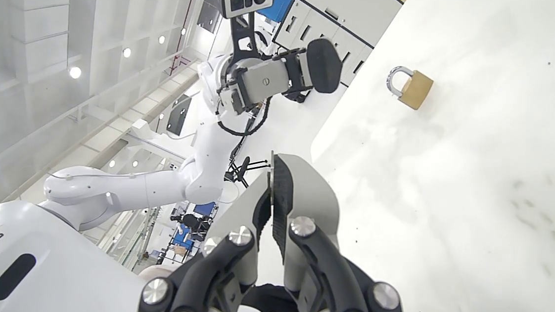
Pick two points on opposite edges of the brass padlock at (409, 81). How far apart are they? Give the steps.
Real size ≈ 4.3 cm
Edge pixels: (399, 98), (416, 71)
Size in the image = sqrt((416 - 399)^2 + (98 - 71)^2) = 32 px
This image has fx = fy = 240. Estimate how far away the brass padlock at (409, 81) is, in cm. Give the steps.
Distance from the camera = focal length * real size / size in the image = 240 * 4.3 / 32 = 32.2 cm
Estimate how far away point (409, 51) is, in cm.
39.3
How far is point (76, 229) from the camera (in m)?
0.459
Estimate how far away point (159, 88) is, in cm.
565.5
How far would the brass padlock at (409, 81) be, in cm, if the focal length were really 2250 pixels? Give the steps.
Distance from the camera = focal length * real size / size in the image = 2250 * 4.3 / 32 = 302.3 cm
